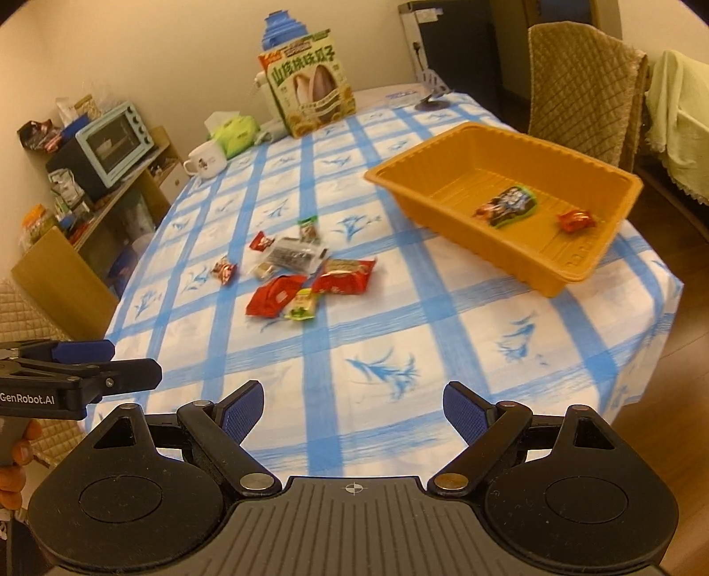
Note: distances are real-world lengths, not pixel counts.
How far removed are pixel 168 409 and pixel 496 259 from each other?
0.378 metres

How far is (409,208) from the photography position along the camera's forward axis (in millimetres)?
368

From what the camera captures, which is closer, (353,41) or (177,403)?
(177,403)

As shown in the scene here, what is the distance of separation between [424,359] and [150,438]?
23.6 centimetres

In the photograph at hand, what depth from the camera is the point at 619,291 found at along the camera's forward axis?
9.81 inches

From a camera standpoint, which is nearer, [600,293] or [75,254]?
[600,293]

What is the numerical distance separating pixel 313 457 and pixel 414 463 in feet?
0.262

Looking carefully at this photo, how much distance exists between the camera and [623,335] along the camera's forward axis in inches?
8.76

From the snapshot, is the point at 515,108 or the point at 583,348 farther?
the point at 515,108

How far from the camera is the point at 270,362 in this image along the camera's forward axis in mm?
317

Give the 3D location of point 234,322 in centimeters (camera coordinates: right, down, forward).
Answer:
(-13.8, 1.8, 37.0)

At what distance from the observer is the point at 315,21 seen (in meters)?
0.998

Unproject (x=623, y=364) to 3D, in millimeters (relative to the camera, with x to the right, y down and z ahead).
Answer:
(230, 49, 210)

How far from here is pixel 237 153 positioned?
2.692 feet

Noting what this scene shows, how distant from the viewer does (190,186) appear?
0.780 m

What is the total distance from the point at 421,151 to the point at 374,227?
119mm

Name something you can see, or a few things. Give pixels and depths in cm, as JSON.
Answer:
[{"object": "dark green-edged packet", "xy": [508, 206], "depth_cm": 33.9}, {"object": "toaster oven", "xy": [111, 142], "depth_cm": 103.0}, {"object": "small red candy", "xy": [575, 220], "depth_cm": 30.0}, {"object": "orange tray", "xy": [426, 151], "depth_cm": 39.4}]

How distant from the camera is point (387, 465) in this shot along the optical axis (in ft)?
0.735
